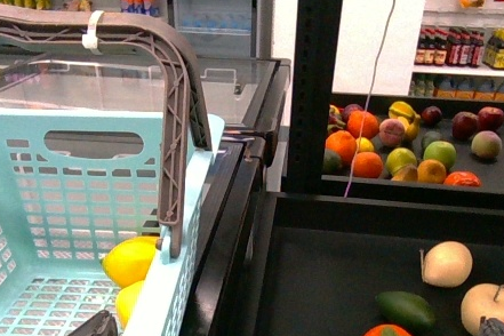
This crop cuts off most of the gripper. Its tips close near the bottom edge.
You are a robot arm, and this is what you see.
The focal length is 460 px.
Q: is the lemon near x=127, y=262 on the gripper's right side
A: no
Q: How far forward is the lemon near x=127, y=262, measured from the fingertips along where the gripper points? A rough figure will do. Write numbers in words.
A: three hundred eight millimetres
